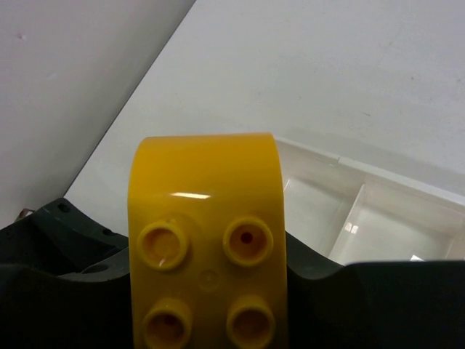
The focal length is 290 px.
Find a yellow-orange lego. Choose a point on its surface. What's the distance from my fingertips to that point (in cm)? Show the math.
Where the fingertips would meet: pixel (223, 213), depth ≈ 14.9 cm
Yellow-orange lego: pixel (205, 210), depth ≈ 7.2 cm
Forward = object depth − fingertip depth = 7.2 − 14.9 = -7.7 cm
Right of the fingertips ≈ -0.2 cm
Down from the fingertips ≈ -1.1 cm
Total distance = √(forward² + right² + down²) = √((-7.7)² + (-0.2)² + (-1.1)²) = 7.8 cm
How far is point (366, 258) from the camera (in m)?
0.29
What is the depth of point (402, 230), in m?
0.29
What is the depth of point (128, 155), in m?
0.49
